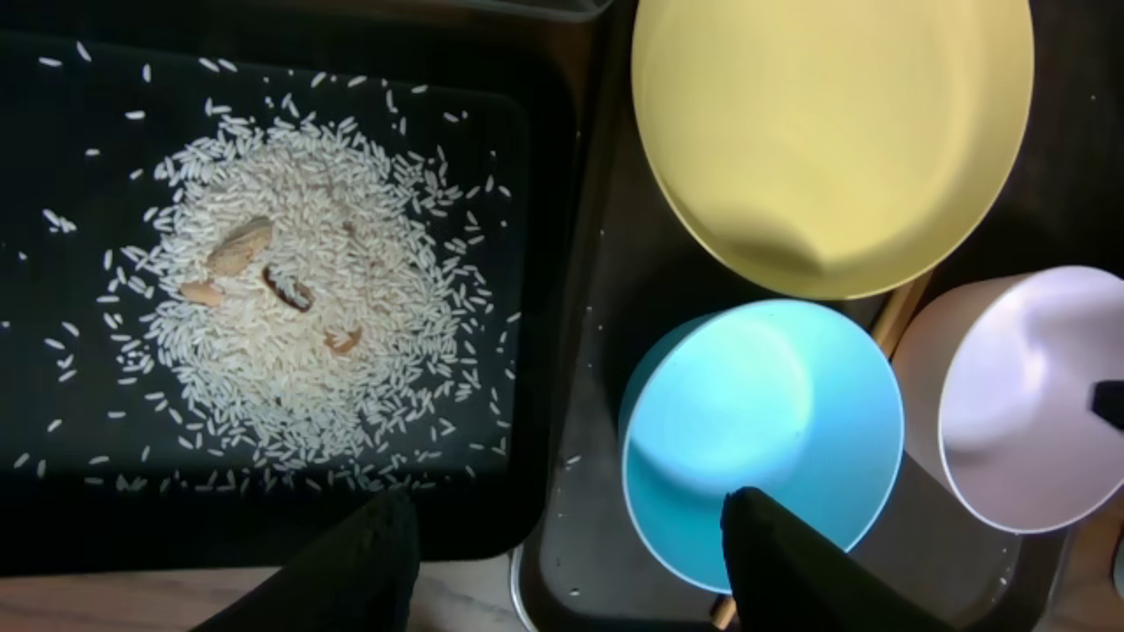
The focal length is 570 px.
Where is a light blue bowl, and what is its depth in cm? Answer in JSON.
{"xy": [763, 406], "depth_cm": 27.0}
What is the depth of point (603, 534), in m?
0.264
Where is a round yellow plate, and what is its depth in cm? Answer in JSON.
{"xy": [833, 107], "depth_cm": 25.3}
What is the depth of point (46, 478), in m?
0.215
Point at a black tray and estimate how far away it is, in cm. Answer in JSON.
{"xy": [469, 51], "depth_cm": 22.0}
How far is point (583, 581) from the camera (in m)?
0.266
